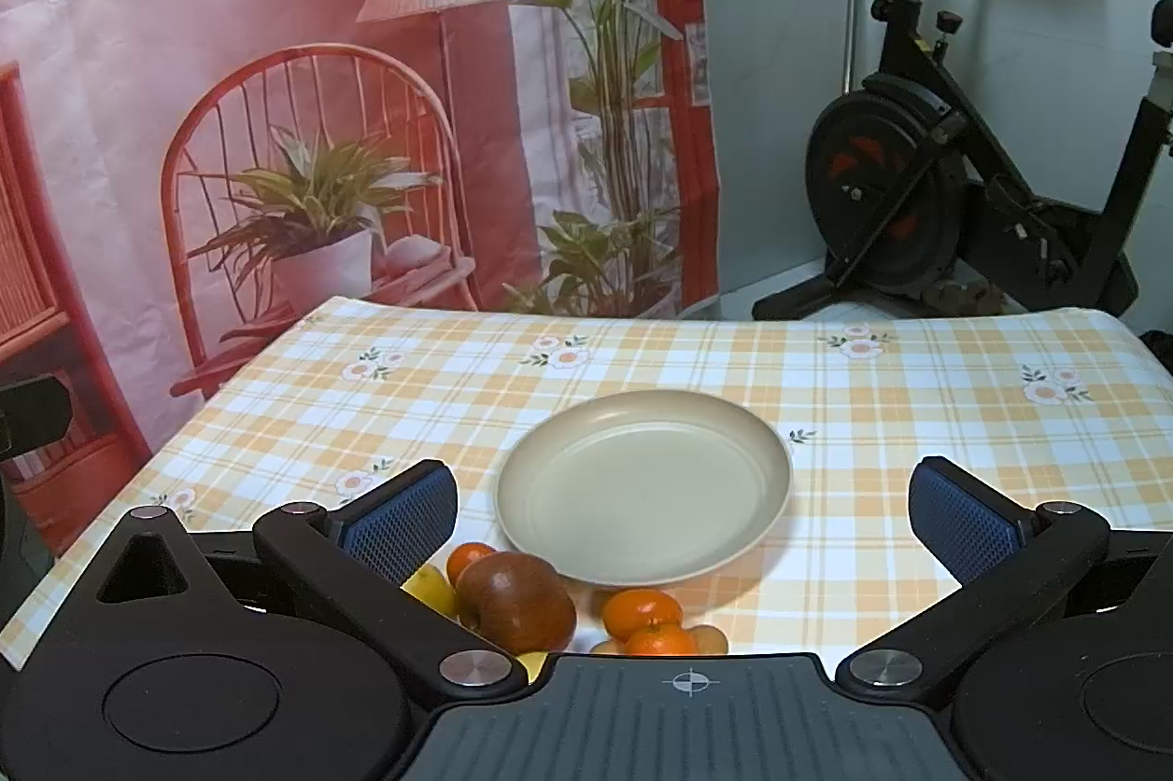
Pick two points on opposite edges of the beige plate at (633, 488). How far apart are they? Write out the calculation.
Real span ≈ 19.7 cm
Opposite edges: (495, 496), (791, 479)
Apparent span = √((791 − 495)² + (496 − 479)²) = 296 px
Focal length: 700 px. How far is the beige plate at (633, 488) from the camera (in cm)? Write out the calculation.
Distance from the camera = focal length × real span ÷ apparent span = 700 × 19.7 ÷ 296 = 46.6 cm
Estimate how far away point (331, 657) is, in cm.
5.5
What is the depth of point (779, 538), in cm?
42.2
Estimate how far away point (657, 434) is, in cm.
51.9
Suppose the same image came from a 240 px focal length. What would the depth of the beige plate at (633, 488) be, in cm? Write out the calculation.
Distance from the camera = focal length × real span ÷ apparent span = 240 × 19.7 ÷ 296 = 16.0 cm
